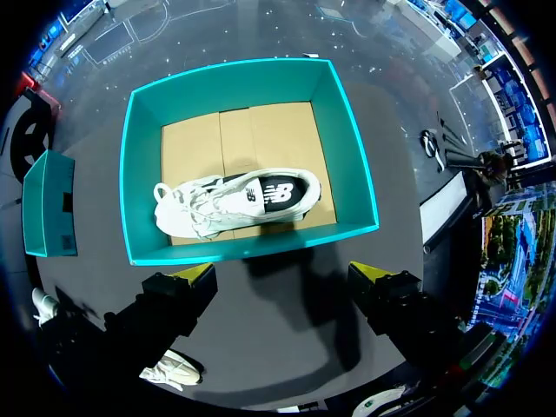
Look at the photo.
How wide should I open the fingers to get around the white shoe (centimeters)? Roughly is fine.
Answer: Best guess: 8 cm.
Guess how far the white shoe is from the lens. I need it in centimeters. Roughly is fine.
Answer: Somewhere near 26 cm.
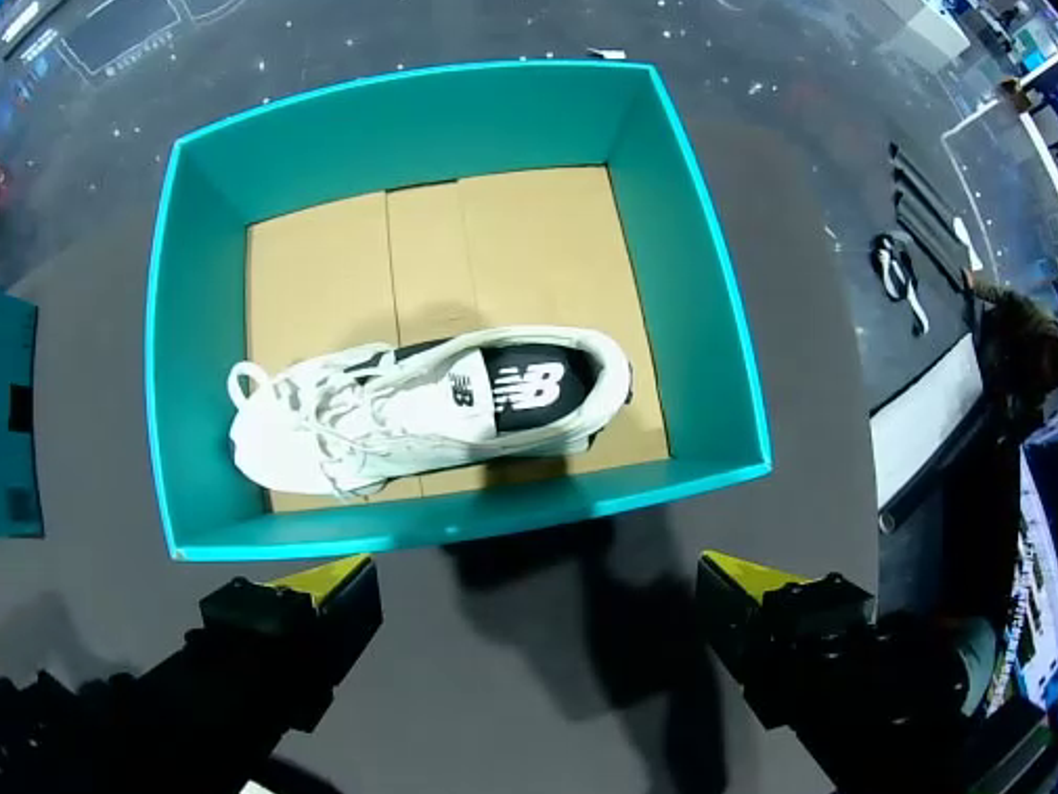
How wide should I open the fingers to get around the shoe (centimeters)? Roughly is fine.
Answer: Best guess: 8 cm.
Guess how far the shoe is from the lens. I need it in centimeters. Roughly is fine.
Answer: Somewhere near 26 cm.
